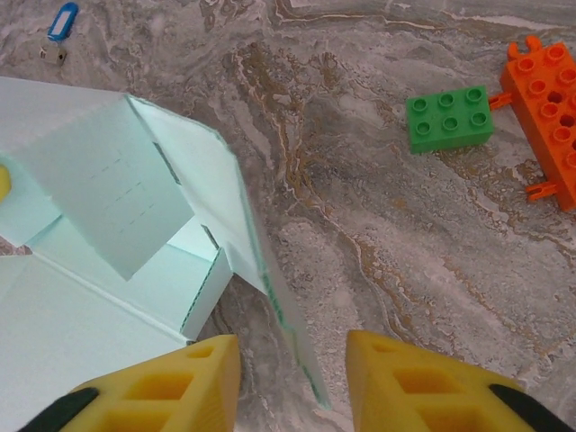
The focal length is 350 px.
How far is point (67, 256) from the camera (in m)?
0.218
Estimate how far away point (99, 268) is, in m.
0.207
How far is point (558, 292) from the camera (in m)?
0.202
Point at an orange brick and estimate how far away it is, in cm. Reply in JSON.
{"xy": [538, 78], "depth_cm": 20.6}
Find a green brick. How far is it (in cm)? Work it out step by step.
Location: (448, 119)
Edges: (445, 92), (453, 147)
Apparent span = √((453 − 445)² + (147 − 92)²) = 56 px
True span ≈ 3.5 cm
Depth = focal length × true span / apparent span = 350 × 3.5 / 56 = 21.9 cm
